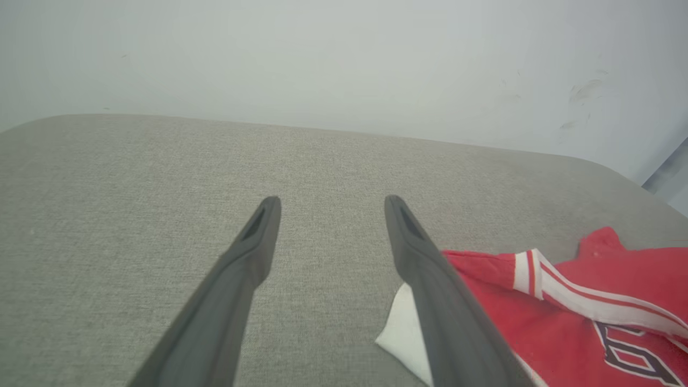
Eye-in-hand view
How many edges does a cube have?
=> Twelve
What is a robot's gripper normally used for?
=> Grasping and holding objects
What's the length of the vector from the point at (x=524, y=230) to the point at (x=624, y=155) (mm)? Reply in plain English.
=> Around 870 millimetres, point to point.
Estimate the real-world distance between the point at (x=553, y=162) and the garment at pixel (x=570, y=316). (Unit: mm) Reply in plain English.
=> The distance is about 402 millimetres.
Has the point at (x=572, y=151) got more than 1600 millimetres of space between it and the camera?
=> No
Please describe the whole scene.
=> Two dark gripper fingers reach over a wide, flat surface covered in grey fabric. A crumpled red and white garment with dark-outlined lettering lies at the lower right. Behind the surface is a plain pale wall with a few faint marks.
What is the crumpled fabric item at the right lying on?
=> A grey fabric-covered surface
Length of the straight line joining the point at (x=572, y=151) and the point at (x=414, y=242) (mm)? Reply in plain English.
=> 945 millimetres or so.
